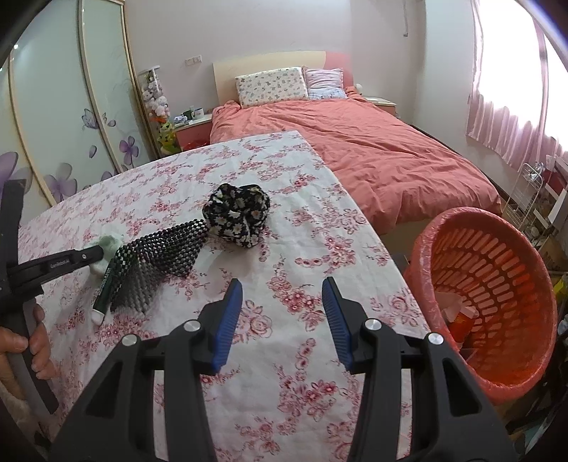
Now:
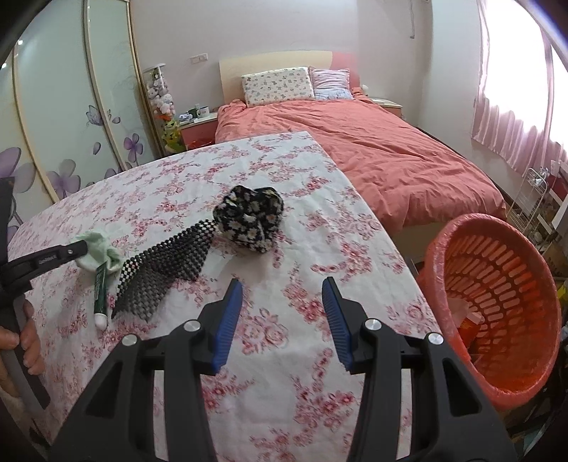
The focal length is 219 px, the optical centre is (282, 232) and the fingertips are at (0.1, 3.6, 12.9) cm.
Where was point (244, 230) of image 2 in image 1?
[230, 226]
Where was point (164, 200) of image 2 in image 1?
[157, 201]
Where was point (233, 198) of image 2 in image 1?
[219, 195]
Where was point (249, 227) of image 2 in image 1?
[234, 223]
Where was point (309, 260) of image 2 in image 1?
[293, 254]
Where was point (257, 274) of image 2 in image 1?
[244, 268]
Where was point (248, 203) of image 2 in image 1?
[234, 200]
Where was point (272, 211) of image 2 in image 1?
[257, 207]
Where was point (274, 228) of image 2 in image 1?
[259, 224]
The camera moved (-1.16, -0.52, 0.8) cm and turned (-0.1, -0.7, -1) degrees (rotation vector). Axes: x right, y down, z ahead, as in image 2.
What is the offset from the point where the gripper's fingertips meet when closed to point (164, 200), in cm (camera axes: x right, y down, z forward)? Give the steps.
In image 1: (157, 201)
Lens distortion: too large to triangulate
Depth by eye: about 30.1 cm
Right of the camera: about -18.3 cm
Down from the camera: about -4.8 cm
From the fingertips = (right, down, depth) - fingertips = (-18.3, -4.8, 30.1) - (0.1, 3.6, 12.9) = (-18.4, -8.4, 17.2) cm
Is that point where the fingertips would close? no
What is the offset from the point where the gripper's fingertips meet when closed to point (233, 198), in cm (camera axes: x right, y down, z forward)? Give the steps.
In image 1: (219, 195)
Lens distortion: too large to triangulate
Depth by eye: about 18.8 cm
Right of the camera: about -4.4 cm
Down from the camera: about -3.0 cm
From the fingertips = (right, down, depth) - fingertips = (-4.4, -3.0, 18.8) - (0.1, 3.6, 12.9) = (-4.5, -6.6, 5.9) cm
Is that point where the fingertips would close? no
